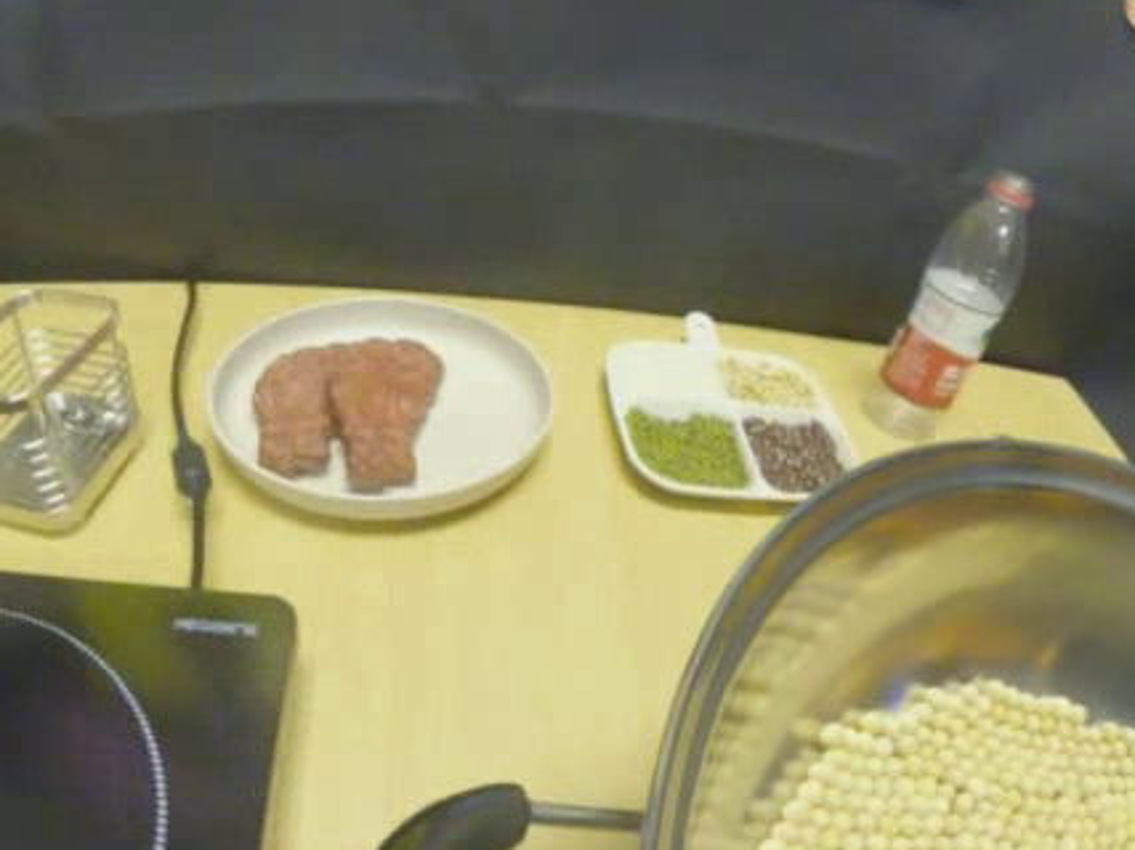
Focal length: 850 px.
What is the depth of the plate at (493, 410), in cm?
40.8
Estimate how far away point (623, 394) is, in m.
0.423
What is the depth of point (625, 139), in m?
0.493
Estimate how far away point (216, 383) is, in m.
0.377
